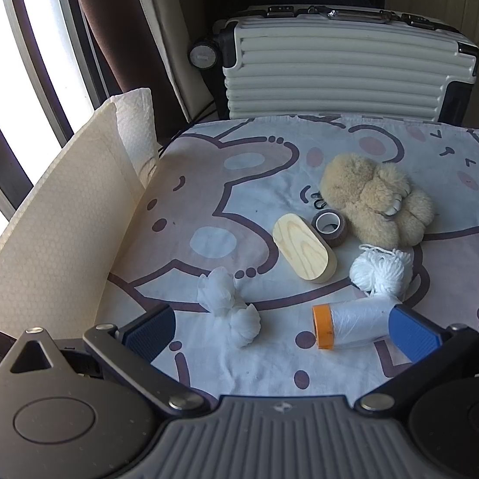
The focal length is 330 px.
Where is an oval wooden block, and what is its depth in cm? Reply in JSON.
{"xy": [304, 248], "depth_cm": 35.9}
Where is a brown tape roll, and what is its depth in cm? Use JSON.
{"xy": [330, 227], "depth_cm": 38.6}
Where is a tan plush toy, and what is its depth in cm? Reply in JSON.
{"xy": [376, 199], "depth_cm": 36.1}
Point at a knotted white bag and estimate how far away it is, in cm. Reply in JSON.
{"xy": [229, 305], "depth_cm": 31.1}
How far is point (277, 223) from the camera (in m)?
0.391
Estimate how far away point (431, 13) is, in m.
1.017
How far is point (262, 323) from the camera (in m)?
0.338
